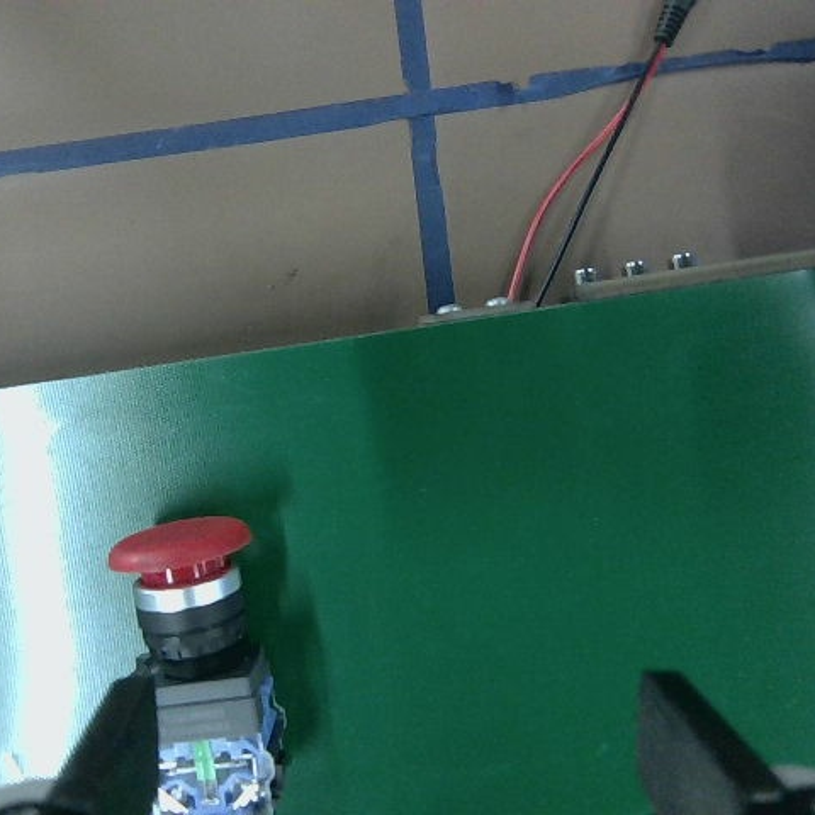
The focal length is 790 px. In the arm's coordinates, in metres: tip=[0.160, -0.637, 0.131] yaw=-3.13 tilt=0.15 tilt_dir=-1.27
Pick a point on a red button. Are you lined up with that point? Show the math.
Red button: pixel (182, 552)
Spot straight below the gripper: (386, 608)
Gap right in the image: about -0.056 m
Gap up in the image: about 0.021 m
Image right, in the arm's axes = (cos(yaw), sin(yaw)) = (cos(-3.13), sin(-3.13)) = (-1.000, -0.012)
Image up, in the arm's axes = (-sin(yaw), cos(yaw)) = (0.012, -1.000)
Move = gap right * image right + gap up * image up = -0.056 * (-1.000, -0.012) + 0.021 * (0.012, -1.000) = (0.056, -0.020) m
Target = tip + move = (0.160, -0.637) + (0.056, -0.020) = (0.216, -0.657) m
Length of the move = sqrt(0.056^2 + (-0.020)^2) = 0.059 m
Lined up (within 0.02 m)? 0.059 >= 0.02, so no
